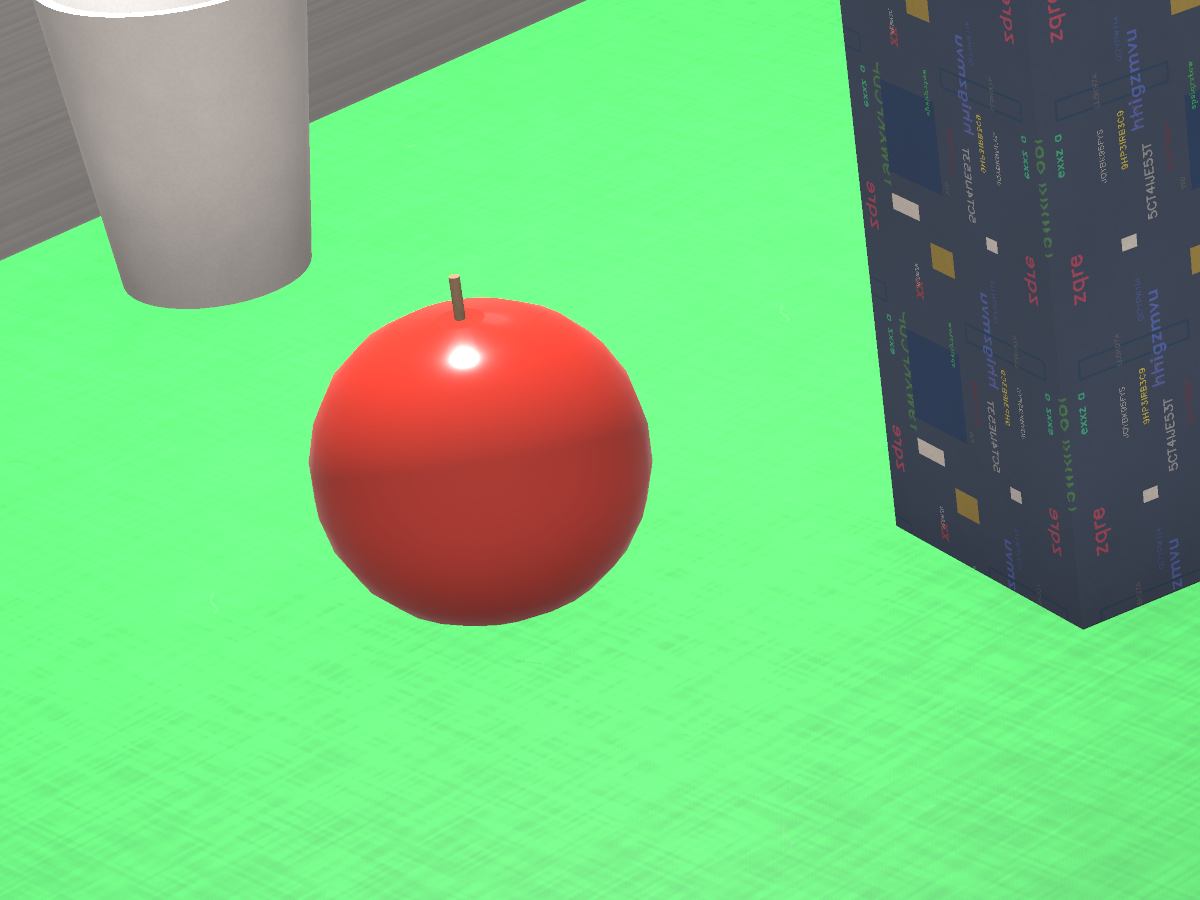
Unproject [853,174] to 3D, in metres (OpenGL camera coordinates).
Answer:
(0.067, 0.072, -1.396)

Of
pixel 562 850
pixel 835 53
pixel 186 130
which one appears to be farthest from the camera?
pixel 835 53

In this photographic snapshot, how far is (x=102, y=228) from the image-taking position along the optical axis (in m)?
1.43

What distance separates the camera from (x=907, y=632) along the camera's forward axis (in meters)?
1.16

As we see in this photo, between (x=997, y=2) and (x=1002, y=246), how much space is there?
0.189ft

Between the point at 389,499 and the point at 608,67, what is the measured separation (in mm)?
363

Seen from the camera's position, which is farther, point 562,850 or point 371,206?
point 371,206

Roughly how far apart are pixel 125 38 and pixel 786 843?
0.34m

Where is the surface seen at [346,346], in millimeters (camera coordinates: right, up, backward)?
(-64, 26, -1334)

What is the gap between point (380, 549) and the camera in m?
1.16

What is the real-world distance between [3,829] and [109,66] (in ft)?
0.89

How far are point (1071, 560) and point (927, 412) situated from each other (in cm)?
5.4

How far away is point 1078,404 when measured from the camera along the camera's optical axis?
44.37 inches

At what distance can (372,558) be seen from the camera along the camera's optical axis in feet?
3.80

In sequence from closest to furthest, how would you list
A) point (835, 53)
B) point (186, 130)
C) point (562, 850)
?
1. point (562, 850)
2. point (186, 130)
3. point (835, 53)

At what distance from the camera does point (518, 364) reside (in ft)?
3.78

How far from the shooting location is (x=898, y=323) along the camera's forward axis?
46.18 inches

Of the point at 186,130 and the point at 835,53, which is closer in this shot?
the point at 186,130

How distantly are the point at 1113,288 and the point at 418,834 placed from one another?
0.19 m

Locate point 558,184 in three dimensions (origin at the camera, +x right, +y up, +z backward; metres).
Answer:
(-0.011, 0.071, -1.414)

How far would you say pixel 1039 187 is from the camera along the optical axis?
110.4 centimetres

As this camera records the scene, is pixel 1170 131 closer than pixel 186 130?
Yes

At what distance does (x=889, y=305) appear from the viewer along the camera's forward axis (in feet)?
3.85
